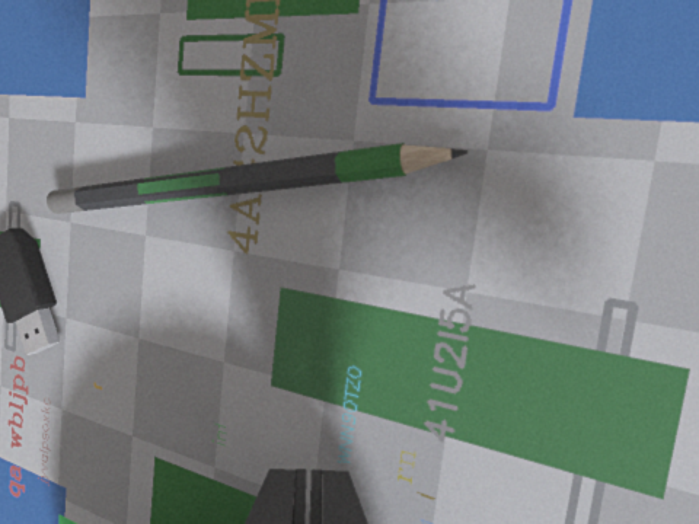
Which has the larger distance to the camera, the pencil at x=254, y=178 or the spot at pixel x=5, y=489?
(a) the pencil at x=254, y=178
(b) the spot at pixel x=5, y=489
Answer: (b)
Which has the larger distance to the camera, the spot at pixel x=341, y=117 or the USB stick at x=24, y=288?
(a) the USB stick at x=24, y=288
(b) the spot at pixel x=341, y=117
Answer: (a)
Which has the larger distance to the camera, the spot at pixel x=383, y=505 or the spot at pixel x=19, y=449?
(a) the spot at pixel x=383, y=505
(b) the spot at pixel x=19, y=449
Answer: (b)
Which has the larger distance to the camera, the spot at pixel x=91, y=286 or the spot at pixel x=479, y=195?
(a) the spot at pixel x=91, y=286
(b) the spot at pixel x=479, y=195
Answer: (a)
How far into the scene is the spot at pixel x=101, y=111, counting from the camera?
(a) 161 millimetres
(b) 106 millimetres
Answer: (a)
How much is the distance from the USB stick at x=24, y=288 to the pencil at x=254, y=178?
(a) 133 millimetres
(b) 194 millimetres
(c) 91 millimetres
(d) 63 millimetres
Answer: (c)
